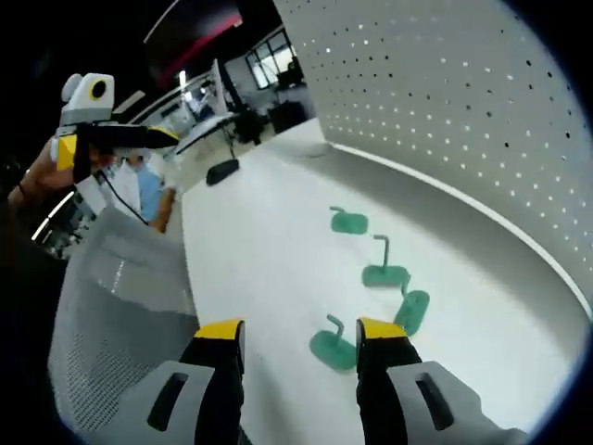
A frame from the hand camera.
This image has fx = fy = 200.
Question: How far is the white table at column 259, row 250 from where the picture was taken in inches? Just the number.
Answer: 9.9

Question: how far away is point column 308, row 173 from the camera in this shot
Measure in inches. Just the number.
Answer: 13.6

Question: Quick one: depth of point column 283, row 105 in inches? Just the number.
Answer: 85.1

